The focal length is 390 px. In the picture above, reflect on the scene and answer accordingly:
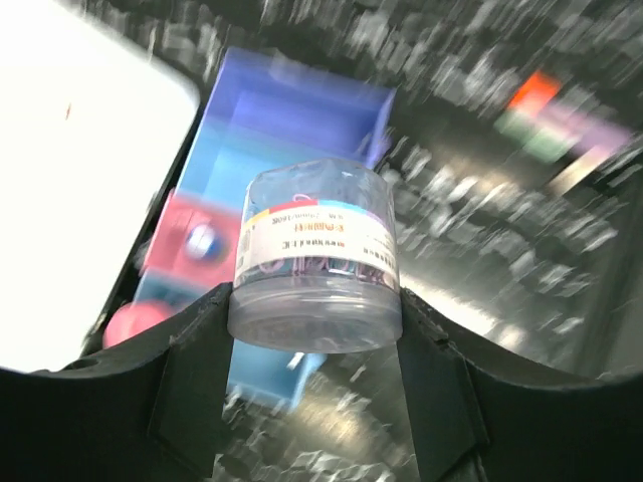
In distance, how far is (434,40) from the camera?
455 mm

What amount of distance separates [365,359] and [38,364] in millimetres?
314

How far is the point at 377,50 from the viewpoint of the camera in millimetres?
453

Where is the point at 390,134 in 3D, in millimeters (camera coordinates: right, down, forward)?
(76, -125, 441)

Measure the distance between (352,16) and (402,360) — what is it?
44.4cm

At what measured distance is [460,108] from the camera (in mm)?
446

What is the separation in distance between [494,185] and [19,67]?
1.539 ft

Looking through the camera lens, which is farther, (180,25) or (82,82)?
(180,25)

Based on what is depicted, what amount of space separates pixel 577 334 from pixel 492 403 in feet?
1.432

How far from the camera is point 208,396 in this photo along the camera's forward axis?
4.30 inches

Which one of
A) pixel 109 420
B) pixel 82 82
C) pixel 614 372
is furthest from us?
pixel 614 372

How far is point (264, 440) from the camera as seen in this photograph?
1.319 ft

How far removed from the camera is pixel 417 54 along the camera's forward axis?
453 mm

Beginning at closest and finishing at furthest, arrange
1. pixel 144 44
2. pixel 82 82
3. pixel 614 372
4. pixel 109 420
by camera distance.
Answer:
pixel 109 420 < pixel 82 82 < pixel 614 372 < pixel 144 44

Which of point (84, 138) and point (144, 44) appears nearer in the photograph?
point (84, 138)

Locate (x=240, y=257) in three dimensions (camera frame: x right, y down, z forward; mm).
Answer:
(-29, 4, 136)

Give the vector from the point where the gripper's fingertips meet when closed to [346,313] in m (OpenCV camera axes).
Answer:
(0.009, 0.001, -0.033)

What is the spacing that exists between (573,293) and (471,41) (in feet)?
1.019

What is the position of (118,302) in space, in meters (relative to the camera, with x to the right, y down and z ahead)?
(-0.216, 0.061, 0.409)

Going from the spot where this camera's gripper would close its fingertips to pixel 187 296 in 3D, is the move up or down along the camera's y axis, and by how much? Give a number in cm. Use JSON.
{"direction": "down", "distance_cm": 3.0}

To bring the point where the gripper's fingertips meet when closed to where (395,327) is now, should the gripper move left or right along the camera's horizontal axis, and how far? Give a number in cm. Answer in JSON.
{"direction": "right", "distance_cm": 2.6}

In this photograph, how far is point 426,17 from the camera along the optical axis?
459mm

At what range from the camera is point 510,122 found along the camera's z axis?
446 mm

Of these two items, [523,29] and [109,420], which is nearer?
[109,420]

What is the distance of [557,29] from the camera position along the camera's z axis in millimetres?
460

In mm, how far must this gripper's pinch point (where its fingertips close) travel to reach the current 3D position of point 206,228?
235
